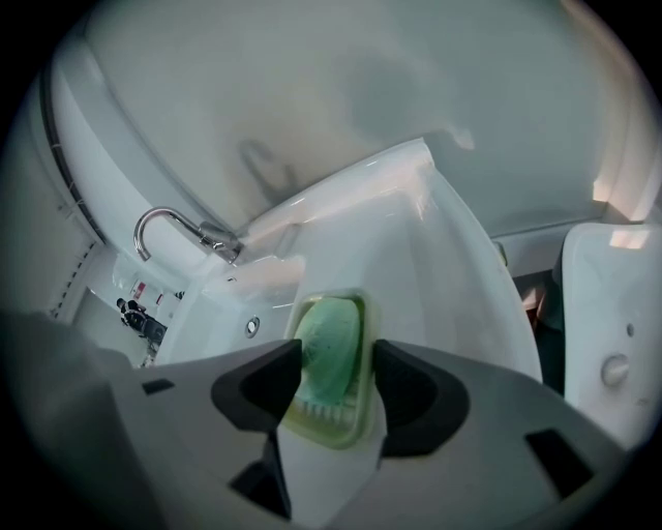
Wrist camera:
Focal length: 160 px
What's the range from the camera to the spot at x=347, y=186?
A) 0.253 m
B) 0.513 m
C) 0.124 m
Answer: A) 0.253 m
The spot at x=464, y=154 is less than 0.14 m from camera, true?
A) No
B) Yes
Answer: A) No
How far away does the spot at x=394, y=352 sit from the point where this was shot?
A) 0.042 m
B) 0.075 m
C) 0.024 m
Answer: B) 0.075 m
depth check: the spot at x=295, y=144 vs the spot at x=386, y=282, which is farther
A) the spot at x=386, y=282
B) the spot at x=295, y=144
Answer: B) the spot at x=295, y=144
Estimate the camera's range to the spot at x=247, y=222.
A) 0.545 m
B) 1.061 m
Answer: A) 0.545 m
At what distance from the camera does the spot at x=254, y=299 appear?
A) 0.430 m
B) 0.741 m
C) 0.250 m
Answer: A) 0.430 m
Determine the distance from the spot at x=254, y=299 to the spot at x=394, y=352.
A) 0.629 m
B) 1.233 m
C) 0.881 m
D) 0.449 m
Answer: D) 0.449 m
